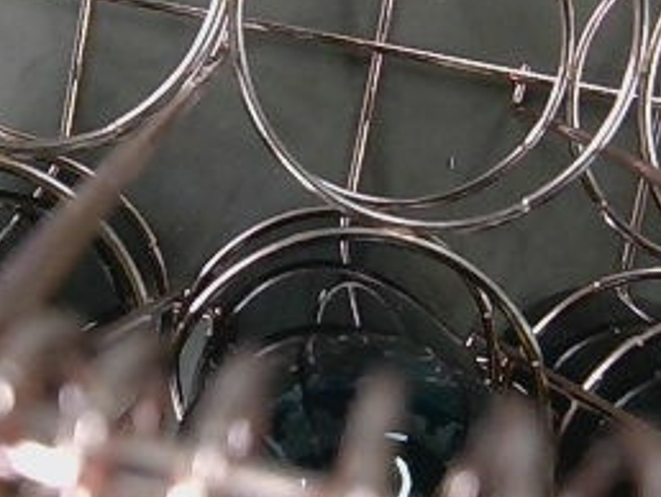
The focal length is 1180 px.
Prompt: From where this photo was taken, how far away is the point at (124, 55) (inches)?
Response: 13.8 in.

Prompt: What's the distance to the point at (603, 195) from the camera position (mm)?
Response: 361 mm.

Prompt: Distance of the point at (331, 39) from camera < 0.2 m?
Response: No.

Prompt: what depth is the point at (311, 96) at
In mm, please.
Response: 356 mm.

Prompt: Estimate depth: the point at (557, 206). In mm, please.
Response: 362 mm.

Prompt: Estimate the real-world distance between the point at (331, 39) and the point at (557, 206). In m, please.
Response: 0.085 m.

